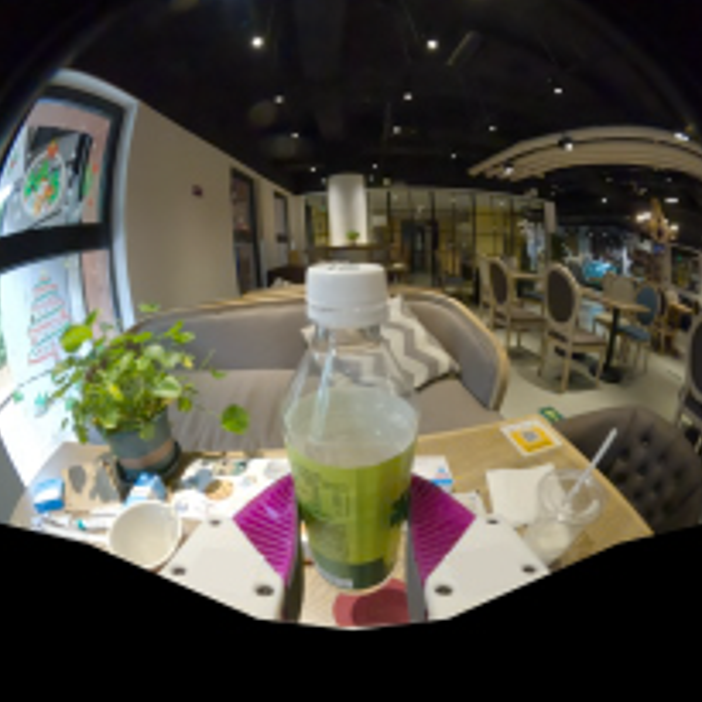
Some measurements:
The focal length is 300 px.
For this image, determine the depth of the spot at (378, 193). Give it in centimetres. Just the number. 556
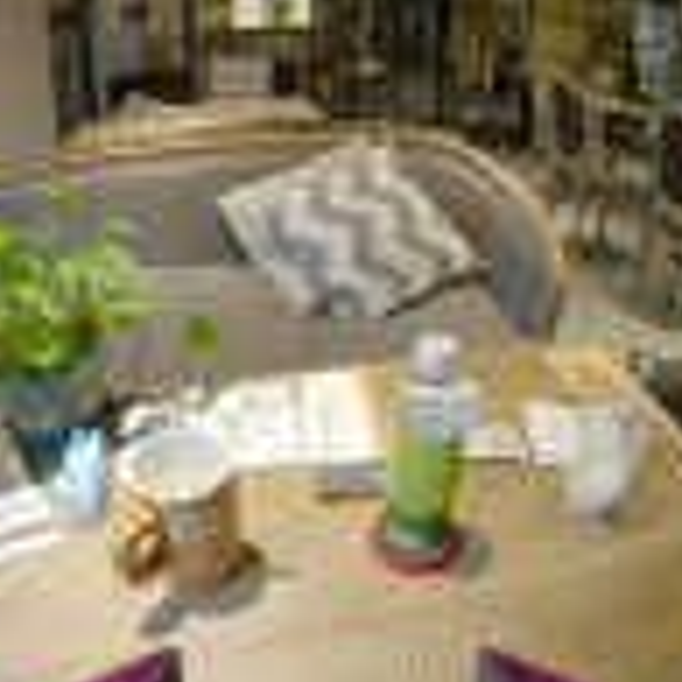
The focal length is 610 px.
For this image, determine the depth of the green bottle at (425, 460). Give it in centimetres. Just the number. 50
